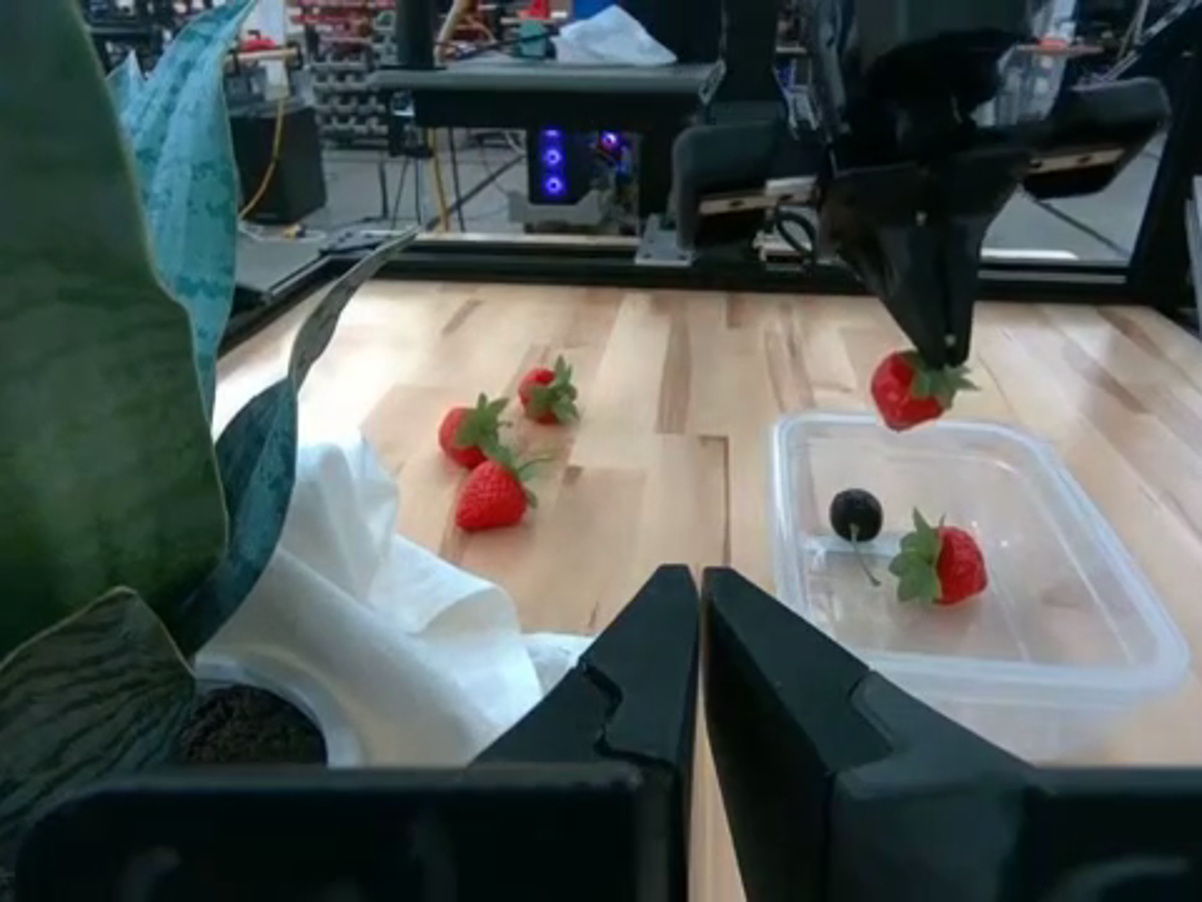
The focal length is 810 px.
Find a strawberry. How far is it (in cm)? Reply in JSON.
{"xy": [940, 562], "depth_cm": 35.0}
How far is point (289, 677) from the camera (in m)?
0.194
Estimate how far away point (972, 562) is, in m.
0.348
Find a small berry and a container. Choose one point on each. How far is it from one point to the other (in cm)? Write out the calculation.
Small berry: pixel (855, 512), depth ≈ 39.1 cm
Container: pixel (1125, 645), depth ≈ 28.2 cm
Gap in the image plane ≈ 7.5 cm
Depth gap = 39.1 − 28.2 = 10.9 cm
Total distance = √(gap in the image plane² + depth gap²) = √(7.5² + 10.9²) = 13.2 cm
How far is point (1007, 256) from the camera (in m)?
0.758
